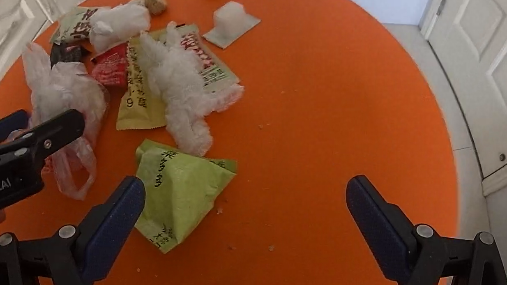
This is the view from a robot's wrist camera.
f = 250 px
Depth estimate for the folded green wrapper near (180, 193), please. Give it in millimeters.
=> 119
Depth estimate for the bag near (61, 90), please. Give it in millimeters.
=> 144
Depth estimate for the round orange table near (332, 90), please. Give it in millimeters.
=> 171
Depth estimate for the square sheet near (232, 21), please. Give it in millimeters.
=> 207
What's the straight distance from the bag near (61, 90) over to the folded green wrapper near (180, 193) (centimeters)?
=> 11.3
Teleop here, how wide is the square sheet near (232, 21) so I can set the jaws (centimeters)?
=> 4.3
